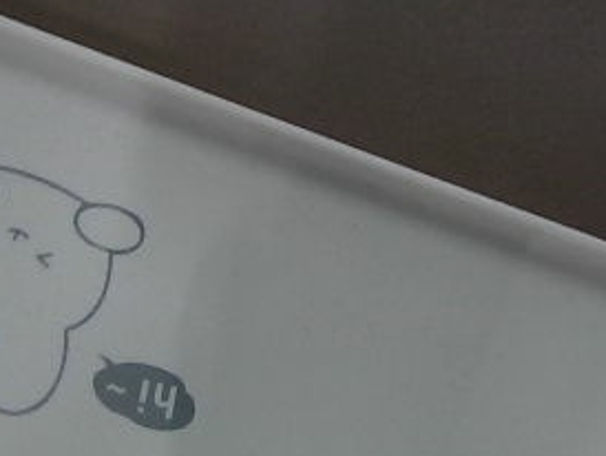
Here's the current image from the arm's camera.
| the spot at pixel <151, 315> camera depth (mm) | 270 |
| distance the spot at pixel <246, 206> to the spot at pixel <142, 313> (mm) | 40 |
| the spot at pixel <509, 175> depth from viewpoint (mm) | 260 |
| the spot at pixel <410, 346> depth value (mm) | 263 |
| range to the spot at pixel <246, 206> (mm) | 264 |
| Distance (the spot at pixel <584, 399>, the spot at pixel <381, 25>) (mm) | 108 |
| viewer distance to the spot at pixel <142, 313> (mm) | 270 |
